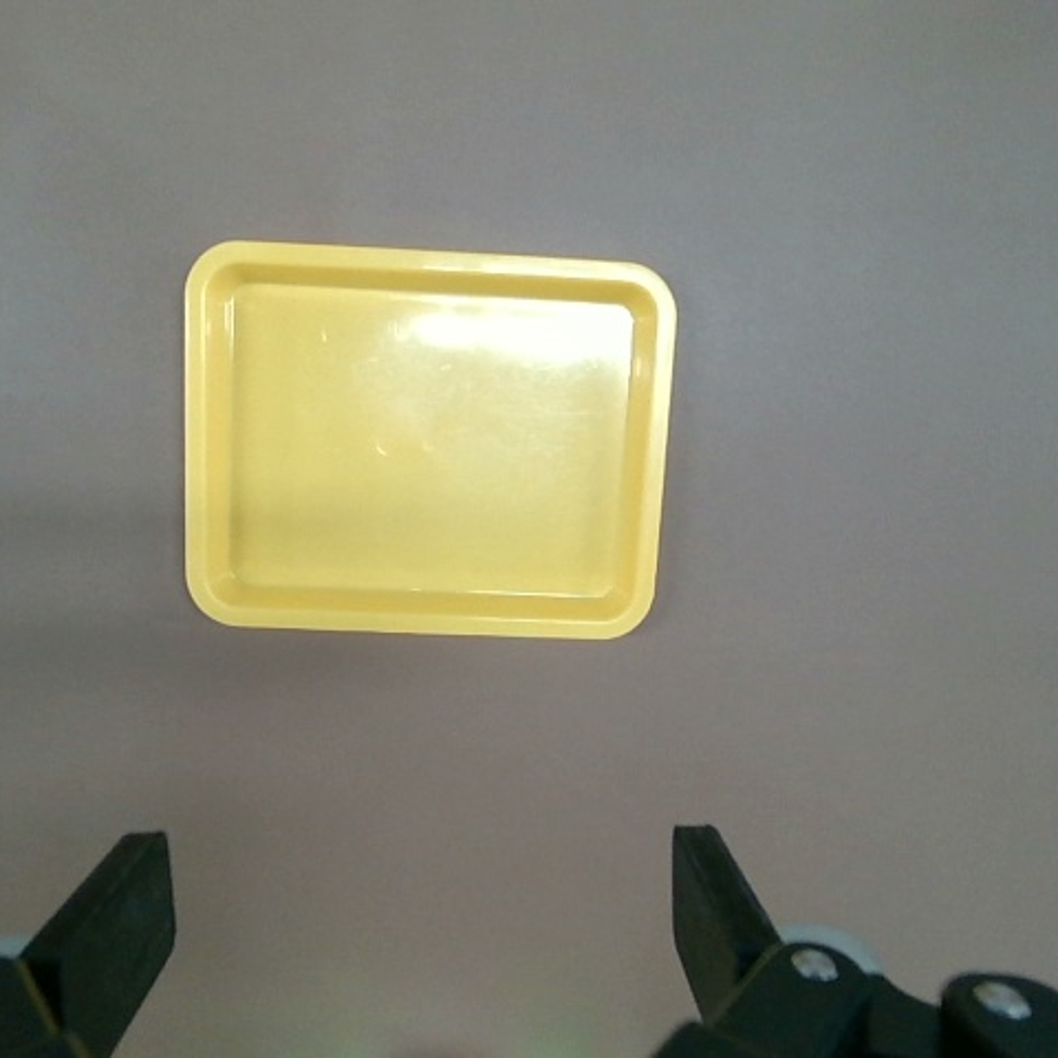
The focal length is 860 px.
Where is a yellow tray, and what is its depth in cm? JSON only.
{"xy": [426, 430], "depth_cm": 61.7}
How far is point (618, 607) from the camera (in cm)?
62.7
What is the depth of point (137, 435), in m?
0.609
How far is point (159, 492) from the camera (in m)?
0.616
